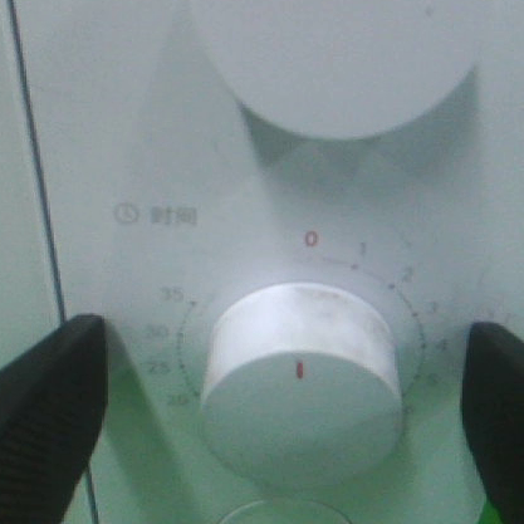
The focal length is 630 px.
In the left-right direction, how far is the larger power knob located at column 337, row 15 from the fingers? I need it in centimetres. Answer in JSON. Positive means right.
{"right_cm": 0.5}
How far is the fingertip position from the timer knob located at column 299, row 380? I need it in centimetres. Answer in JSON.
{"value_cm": 1.5}
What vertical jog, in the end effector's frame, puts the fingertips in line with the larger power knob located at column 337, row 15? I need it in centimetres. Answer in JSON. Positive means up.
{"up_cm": 6.6}
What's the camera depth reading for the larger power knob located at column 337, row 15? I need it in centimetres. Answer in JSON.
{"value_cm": 7.6}
